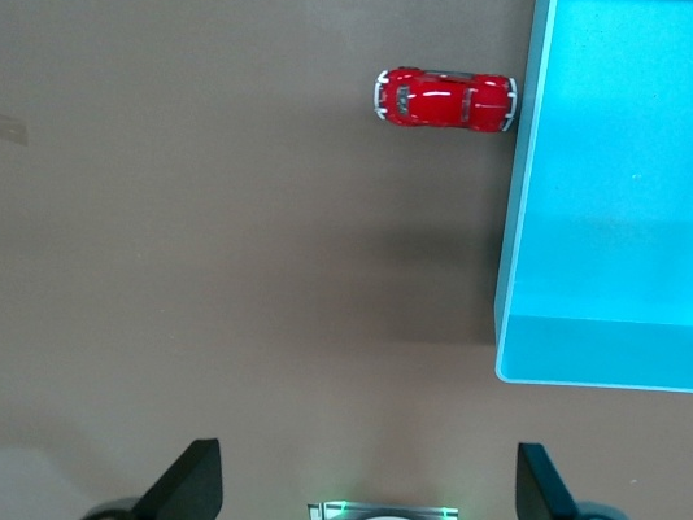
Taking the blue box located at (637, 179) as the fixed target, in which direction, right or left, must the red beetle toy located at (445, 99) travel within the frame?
right
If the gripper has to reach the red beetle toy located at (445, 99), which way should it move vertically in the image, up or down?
up
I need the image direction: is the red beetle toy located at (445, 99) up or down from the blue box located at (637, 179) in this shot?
up
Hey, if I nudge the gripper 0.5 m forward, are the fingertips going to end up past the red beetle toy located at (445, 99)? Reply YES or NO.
YES
